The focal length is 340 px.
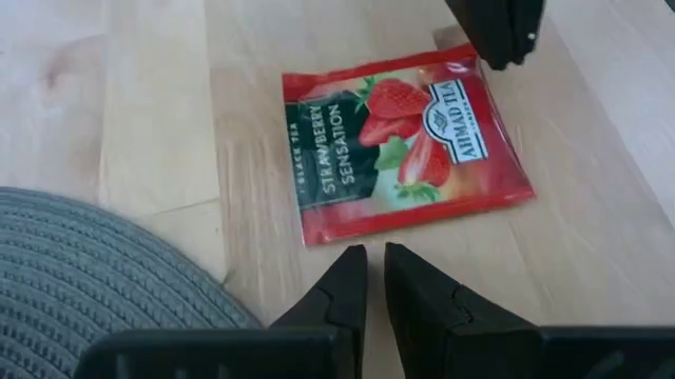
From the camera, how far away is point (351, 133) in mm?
125

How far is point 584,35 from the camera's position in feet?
0.43

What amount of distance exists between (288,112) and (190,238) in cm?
5.9

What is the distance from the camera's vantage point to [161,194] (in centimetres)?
12.7

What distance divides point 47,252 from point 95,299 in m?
0.03

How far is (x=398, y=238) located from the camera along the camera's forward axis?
0.369ft

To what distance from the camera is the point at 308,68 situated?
5.48 inches

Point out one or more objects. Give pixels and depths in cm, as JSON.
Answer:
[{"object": "red sachet", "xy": [406, 142], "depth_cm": 12.1}]

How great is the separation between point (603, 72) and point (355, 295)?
0.418 feet

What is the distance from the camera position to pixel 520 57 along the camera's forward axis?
0.11 m

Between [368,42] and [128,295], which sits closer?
[128,295]

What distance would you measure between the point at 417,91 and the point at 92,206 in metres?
0.13

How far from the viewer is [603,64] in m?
0.13

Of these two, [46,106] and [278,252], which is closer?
[278,252]

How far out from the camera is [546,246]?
0.348ft

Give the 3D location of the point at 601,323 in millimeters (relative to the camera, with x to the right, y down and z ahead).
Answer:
(76, 38, 98)

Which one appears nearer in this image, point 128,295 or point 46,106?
point 128,295

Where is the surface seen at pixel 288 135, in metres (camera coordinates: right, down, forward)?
(-0.020, -0.022, 0.129)
